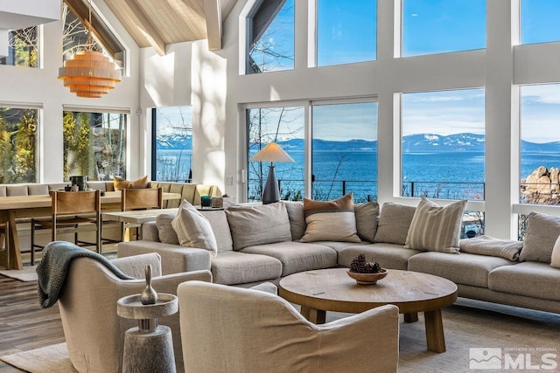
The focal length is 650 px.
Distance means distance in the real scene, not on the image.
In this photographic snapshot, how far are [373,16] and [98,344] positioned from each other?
5367mm

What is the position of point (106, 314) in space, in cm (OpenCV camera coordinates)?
(-94, 69, 351)

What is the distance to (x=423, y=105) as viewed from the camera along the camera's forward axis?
719 centimetres

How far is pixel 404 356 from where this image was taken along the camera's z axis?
13.5 feet

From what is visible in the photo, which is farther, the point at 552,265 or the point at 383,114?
the point at 383,114

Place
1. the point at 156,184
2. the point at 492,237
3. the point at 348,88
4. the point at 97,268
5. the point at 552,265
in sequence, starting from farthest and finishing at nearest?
the point at 156,184
the point at 348,88
the point at 492,237
the point at 552,265
the point at 97,268

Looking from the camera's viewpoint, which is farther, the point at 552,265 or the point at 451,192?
the point at 451,192

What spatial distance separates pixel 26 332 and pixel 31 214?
2.99m

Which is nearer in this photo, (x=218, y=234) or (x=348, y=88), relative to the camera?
(x=218, y=234)

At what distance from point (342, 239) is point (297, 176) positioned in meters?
2.06

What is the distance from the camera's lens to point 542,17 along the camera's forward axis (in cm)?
627

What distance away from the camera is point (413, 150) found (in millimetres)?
7293

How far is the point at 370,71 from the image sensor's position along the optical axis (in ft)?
24.6

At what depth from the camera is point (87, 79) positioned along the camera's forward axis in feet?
23.7

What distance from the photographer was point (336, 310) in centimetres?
399

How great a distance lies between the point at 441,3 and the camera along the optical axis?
703cm

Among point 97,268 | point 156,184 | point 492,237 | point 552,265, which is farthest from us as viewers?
point 156,184

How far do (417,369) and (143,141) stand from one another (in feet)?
24.6

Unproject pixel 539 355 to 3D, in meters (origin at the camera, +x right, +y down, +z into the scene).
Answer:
(1.66, 1.08, 4.16)

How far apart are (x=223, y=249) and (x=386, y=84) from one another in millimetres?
2838

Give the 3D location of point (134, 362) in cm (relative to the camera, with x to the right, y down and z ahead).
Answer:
(-59, 71, 261)

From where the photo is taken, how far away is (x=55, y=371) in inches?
151

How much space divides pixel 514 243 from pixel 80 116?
22.4 ft
